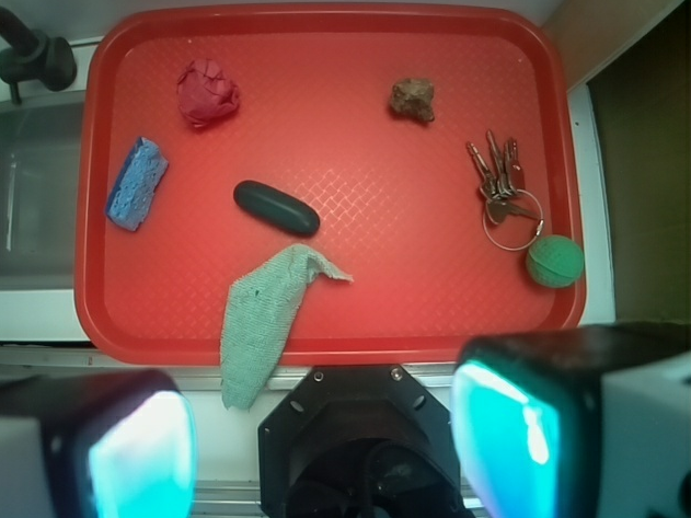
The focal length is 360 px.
1. 0.43 m: is the blue sponge at [137, 182] farther than that from the camera? (yes/no)
no
2. Please tell me the depth of the point at [298, 279] as seen from the camera. (Unit: m)
0.260
3. If I'm looking through this camera, how far away is the point at [309, 410]? (Unit: m)
0.261
4. Please compute the straight-line distance between the point at [544, 149] and the blue sponge at [137, 182]. (Unit: m)
0.338
5. Estimate the distance that separates the point at [269, 226] and the point at [337, 184]. (Unit: m)
0.065
